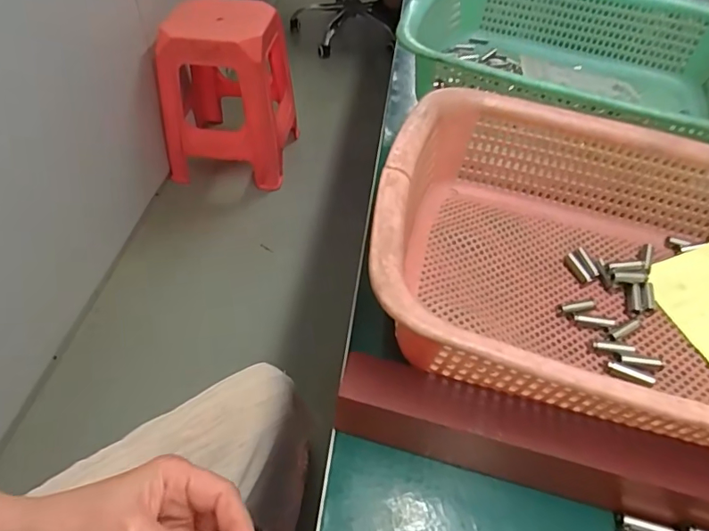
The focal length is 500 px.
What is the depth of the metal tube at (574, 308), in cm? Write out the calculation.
Edge pixels: (557, 311), (596, 304)
Real span: about 2.5 cm
Span in pixels = sqrt((596 - 557)^2 + (311 - 304)^2) = 40 px
Distance from the camera = focal length * real span / span in pixels = 500 * 2.5 / 40 = 31.2 cm
